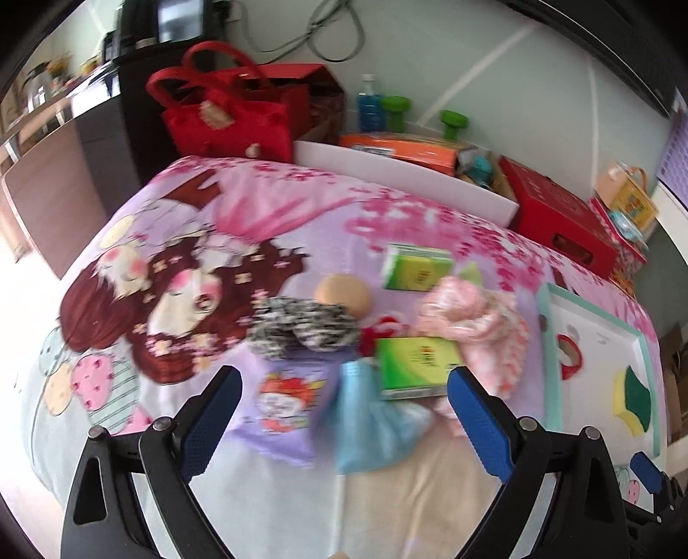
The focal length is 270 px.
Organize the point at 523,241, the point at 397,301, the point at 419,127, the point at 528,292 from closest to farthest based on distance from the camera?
the point at 397,301 < the point at 528,292 < the point at 523,241 < the point at 419,127

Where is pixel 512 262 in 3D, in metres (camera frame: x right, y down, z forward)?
(0.244, -0.048, 0.322)

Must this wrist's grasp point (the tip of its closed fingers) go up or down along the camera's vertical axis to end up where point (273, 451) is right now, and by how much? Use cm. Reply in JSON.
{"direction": "down", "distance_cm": 6.2}

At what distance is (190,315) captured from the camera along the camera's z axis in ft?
0.728

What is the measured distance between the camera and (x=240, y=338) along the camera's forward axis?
216mm

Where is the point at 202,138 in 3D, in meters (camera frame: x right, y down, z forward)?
(-0.287, -0.323, 0.415)

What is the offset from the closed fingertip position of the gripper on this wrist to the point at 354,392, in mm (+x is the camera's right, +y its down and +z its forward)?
(8, 29, 38)

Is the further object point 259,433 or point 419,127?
point 419,127

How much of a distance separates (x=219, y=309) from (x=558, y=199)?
2.271 feet

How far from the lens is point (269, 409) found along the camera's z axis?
158mm

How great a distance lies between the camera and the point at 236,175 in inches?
14.74

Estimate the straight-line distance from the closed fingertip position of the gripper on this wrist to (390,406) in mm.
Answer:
68

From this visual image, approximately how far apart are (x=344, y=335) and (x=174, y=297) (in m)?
0.182

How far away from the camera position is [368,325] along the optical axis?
0.218 metres

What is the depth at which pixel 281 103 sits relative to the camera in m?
0.329

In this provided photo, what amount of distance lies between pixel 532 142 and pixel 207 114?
773 millimetres

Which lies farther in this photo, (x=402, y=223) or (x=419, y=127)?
(x=419, y=127)

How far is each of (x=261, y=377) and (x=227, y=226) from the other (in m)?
0.198

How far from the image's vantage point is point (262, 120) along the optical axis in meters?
0.345

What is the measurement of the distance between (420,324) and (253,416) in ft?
0.473

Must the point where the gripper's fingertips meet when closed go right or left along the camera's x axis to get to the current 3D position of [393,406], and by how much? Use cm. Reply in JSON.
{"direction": "right", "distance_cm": 3.6}

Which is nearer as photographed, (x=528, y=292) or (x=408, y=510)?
(x=408, y=510)

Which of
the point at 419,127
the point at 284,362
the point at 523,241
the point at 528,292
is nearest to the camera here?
the point at 284,362

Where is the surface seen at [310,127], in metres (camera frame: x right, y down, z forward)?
(-0.065, -0.336, 0.448)

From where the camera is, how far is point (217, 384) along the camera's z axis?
92 mm

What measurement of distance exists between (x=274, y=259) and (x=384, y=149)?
30.6 cm

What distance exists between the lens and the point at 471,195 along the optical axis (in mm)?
385
